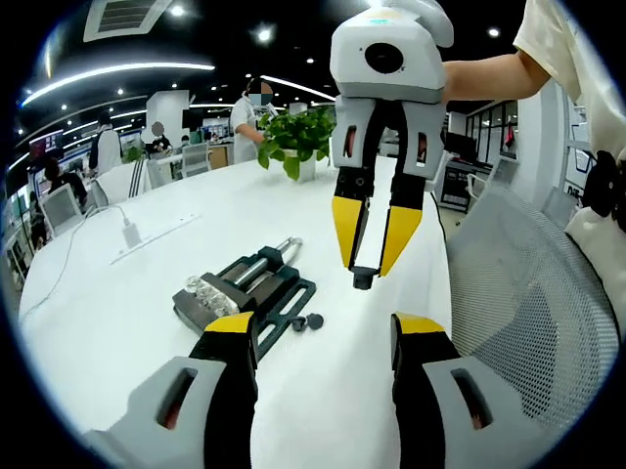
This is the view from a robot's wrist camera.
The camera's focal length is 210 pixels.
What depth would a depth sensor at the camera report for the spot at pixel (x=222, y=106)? About 4842 mm from the camera.
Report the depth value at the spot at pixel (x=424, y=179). Approximately 119 mm.
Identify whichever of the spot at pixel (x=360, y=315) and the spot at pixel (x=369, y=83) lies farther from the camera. The spot at pixel (x=360, y=315).
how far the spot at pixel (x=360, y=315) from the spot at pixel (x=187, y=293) Just about 200 mm.
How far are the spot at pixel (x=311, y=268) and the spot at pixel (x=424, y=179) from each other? The distance is about 229 mm.
